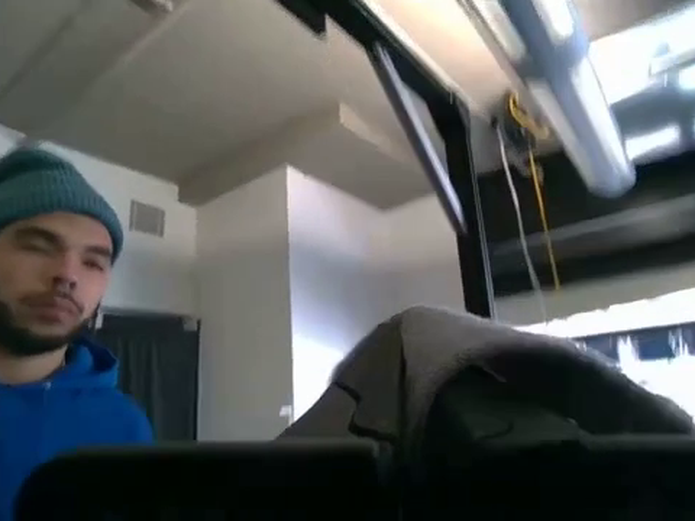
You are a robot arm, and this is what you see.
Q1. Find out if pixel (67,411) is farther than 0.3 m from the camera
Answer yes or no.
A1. yes

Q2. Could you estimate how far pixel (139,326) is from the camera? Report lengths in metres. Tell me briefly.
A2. The camera sees pixel (139,326) at a depth of 2.06 m.

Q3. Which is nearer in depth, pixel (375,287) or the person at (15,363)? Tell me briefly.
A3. Of pixel (375,287) and the person at (15,363), nearest the camera position is the person at (15,363).

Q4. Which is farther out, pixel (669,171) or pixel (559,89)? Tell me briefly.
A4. Of pixel (669,171) and pixel (559,89), the one sitting further away is pixel (669,171).

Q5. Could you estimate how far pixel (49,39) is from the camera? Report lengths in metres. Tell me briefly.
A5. The estimated depth of pixel (49,39) from the camera is 2.33 m.

